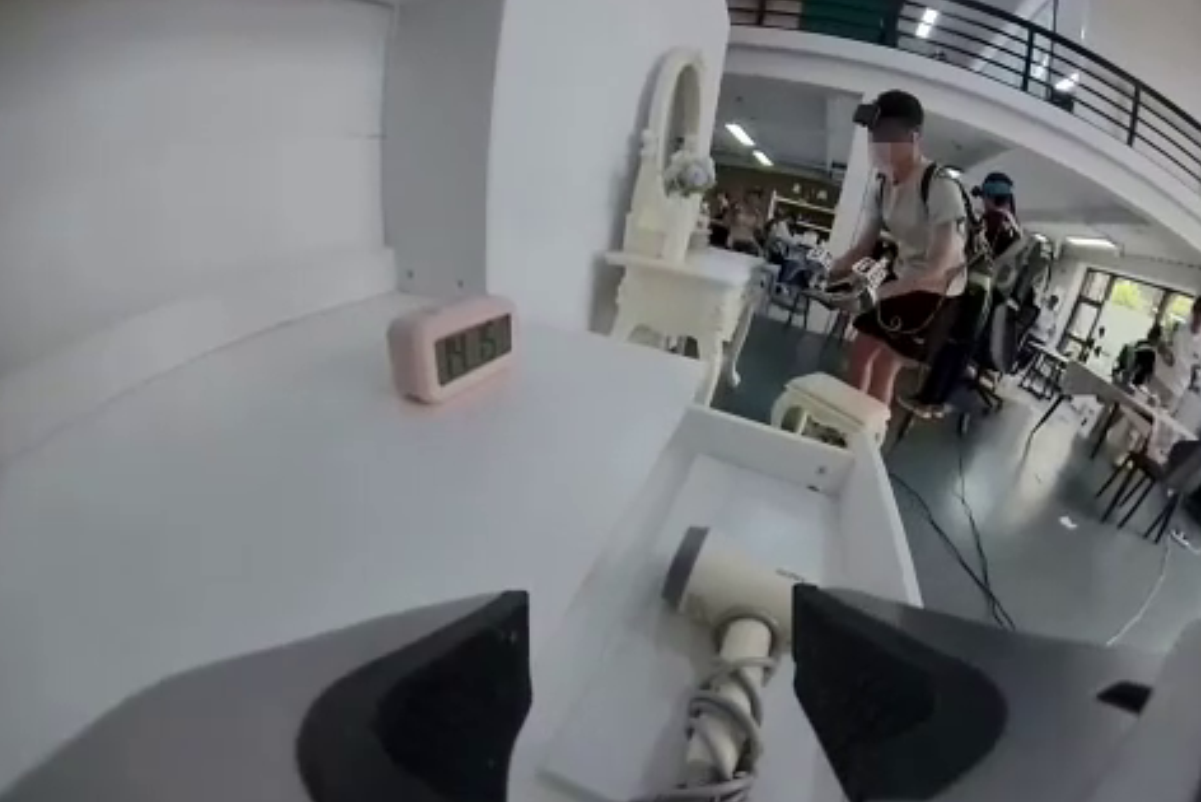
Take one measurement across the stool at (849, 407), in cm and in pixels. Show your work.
True size: about 42.8 cm
Edge pixels: (778, 399), (889, 413)
Apparent size = sqrt((889 - 778)^2 + (413 - 399)^2) = 112 px
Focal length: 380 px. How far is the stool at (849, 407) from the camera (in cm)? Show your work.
Distance from the camera = focal length * true size / apparent size = 380 * 42.8 / 112 = 145.2 cm
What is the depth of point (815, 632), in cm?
7.3
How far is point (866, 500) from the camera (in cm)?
38.0
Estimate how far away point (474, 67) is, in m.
0.409
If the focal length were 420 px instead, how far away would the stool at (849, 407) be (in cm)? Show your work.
Distance from the camera = focal length * true size / apparent size = 420 * 42.8 / 112 = 160.5 cm
